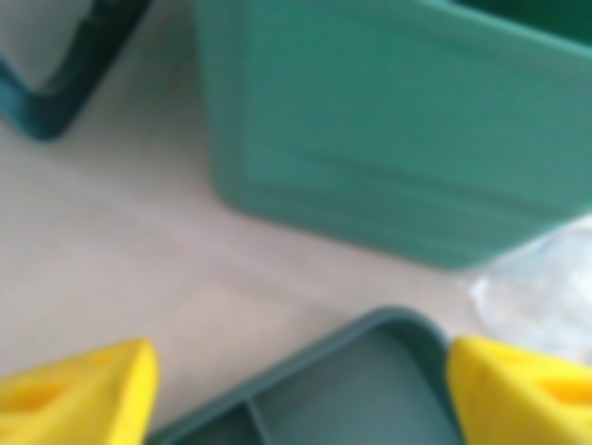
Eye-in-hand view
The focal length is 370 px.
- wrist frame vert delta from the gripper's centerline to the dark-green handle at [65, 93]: 5 cm up.
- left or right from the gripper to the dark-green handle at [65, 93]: Left.
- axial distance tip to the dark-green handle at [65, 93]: 10 cm.
